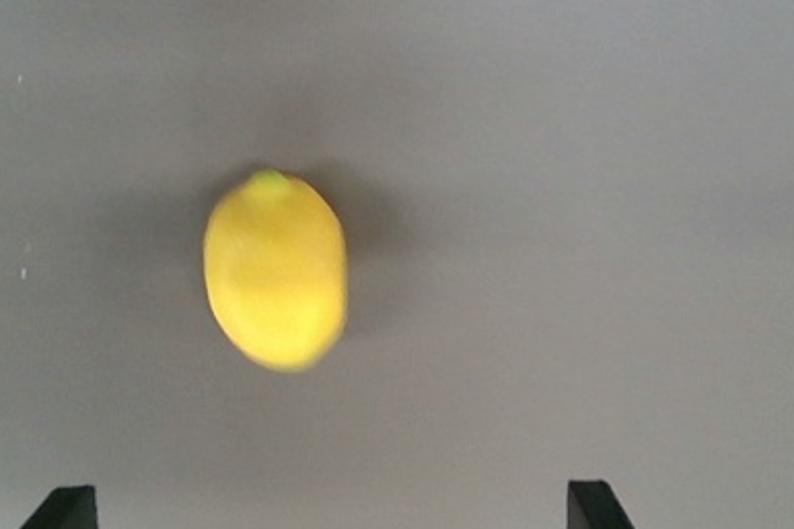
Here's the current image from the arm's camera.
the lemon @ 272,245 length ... 88mm.
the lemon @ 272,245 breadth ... 60mm.
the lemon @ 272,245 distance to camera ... 330mm.
